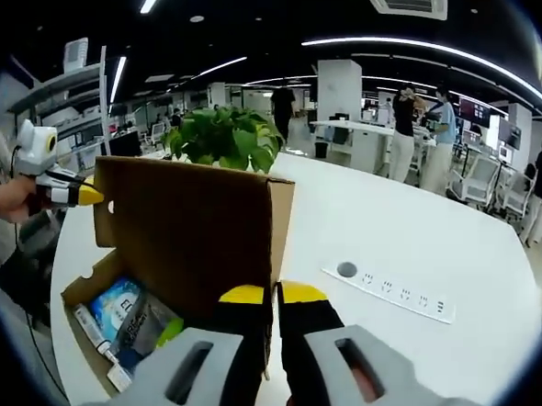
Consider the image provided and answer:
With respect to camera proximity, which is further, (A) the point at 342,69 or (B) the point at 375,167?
(A) the point at 342,69

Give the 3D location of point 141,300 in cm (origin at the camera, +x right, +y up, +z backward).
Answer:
(-16.4, -12.6, -18.2)

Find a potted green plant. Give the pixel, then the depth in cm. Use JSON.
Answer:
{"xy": [219, 136], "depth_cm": 48.1}

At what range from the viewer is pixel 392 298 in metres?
0.256

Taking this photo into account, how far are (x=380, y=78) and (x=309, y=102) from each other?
245.2 cm

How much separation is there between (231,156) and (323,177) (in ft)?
1.296

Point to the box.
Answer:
(78,286)

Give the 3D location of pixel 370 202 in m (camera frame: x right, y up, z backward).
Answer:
(0.313, 0.000, -0.552)

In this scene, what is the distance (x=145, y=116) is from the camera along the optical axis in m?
4.648

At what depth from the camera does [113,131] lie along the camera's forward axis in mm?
4148

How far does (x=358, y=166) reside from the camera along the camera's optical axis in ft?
9.044

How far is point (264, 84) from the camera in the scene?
5.149m

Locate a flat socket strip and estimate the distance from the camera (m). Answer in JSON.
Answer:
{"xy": [389, 289], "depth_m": 0.276}

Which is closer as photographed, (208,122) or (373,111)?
(208,122)

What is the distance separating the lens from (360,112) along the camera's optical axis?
4.530 meters

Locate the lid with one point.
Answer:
(185, 228)

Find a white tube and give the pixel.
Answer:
[87,329]

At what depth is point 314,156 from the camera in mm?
3770

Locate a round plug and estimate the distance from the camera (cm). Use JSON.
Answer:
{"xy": [345, 269], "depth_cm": 33.5}

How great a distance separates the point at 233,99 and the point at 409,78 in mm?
5473

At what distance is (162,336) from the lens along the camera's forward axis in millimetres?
149

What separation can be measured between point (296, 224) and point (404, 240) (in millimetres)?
281

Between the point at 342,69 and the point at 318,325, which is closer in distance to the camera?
the point at 318,325
